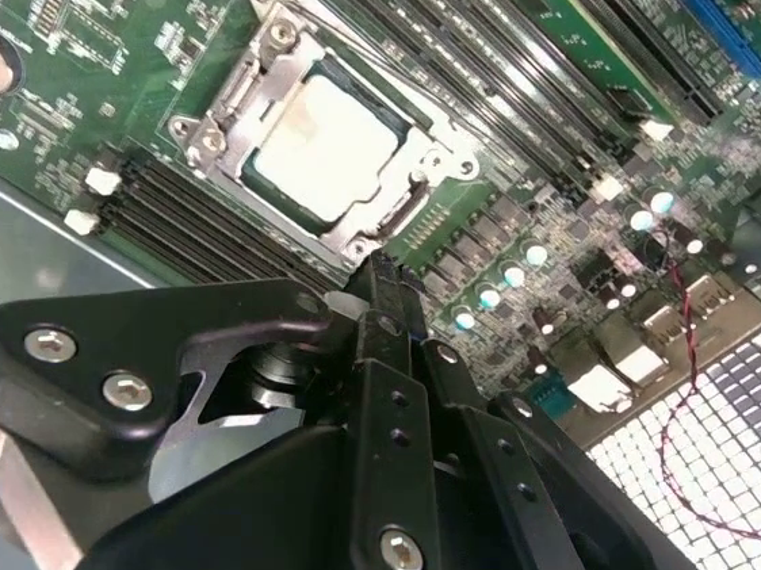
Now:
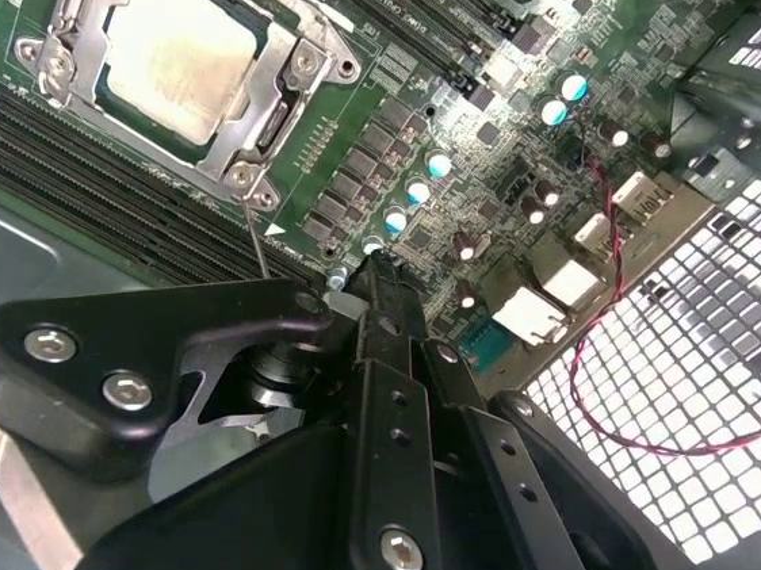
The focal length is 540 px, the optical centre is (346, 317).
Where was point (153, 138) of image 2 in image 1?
[285, 212]
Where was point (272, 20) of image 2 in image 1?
[413, 125]
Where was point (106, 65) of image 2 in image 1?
[256, 148]
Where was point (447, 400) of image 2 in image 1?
on the gripper
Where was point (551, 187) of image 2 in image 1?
[627, 278]
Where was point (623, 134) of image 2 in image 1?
[698, 243]
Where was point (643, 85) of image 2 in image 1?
[716, 202]
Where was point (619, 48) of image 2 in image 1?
[701, 170]
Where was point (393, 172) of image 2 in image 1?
[491, 254]
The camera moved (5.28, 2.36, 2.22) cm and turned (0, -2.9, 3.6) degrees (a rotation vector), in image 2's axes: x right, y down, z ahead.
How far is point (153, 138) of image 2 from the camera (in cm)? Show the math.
In image 1: (285, 212)
Lens distortion: small
Corrected for the turn = (285, 212) rotated by (0, 2.9, -3.6) degrees = (306, 216)
Disparity in x = 306 - 153 = 153 px
Pixels from centre = 306 - 346 = -40 px
Depth = (focal length · move right - pixels from centre · move ahead) / disparity = (540 · 5.28 - (-40) · 2.22) / 153 = (2851.2 - (-88.8)) / 153 = 2940 / 153 = 19.2 cm
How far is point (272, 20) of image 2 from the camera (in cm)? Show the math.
In image 1: (413, 125)
Lens distortion: small
Corrected for the turn = (413, 125) rotated by (0, 2.9, -3.6) degrees = (429, 119)
Disparity in x = 429 - 272 = 157 px
Pixels from centre = 429 - 346 = 83 px
Depth = (focal length · move right - pixels from centre · move ahead) / disparity = (540 · 5.28 - 83 · 2.22) / 157 = (2851.2 - 184.26) / 157 = 2666.94 / 157 = 17.0 cm
